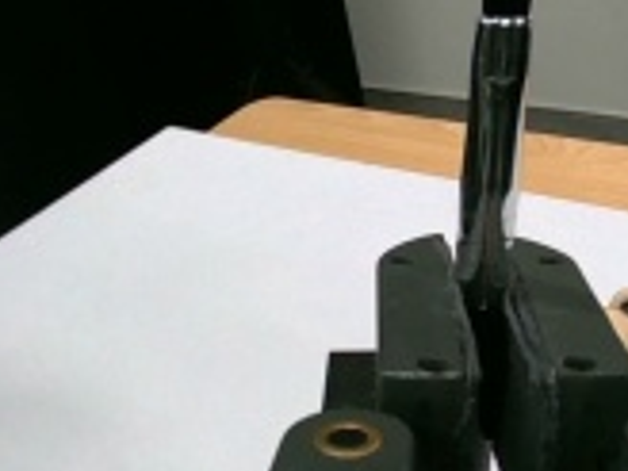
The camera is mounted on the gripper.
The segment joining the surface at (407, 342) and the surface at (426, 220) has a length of 39.4 cm.
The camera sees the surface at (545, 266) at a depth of 10.3 cm.
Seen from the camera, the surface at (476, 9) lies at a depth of 164.5 cm.
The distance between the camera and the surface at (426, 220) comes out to 47.4 cm.
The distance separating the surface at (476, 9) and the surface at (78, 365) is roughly 138.1 cm.
